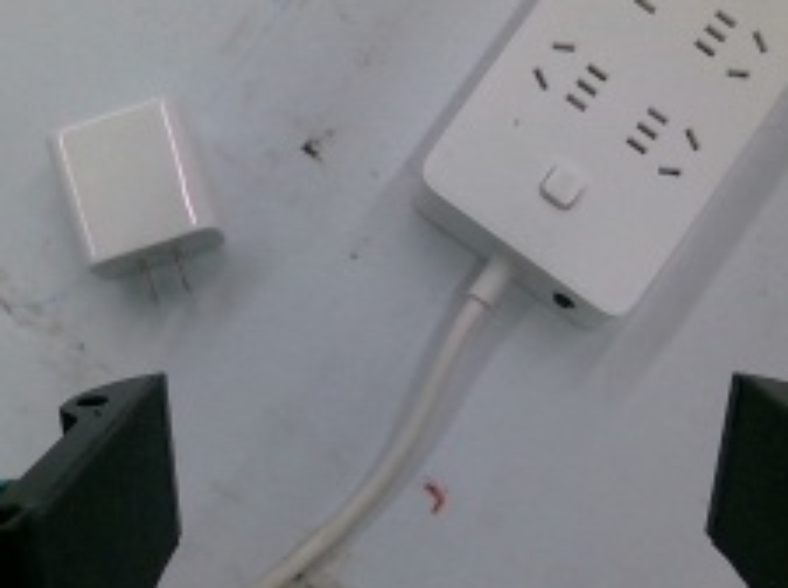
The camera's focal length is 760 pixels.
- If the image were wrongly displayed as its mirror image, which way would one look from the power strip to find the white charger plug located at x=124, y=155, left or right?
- Right
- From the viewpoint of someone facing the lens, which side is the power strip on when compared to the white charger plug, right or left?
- Left
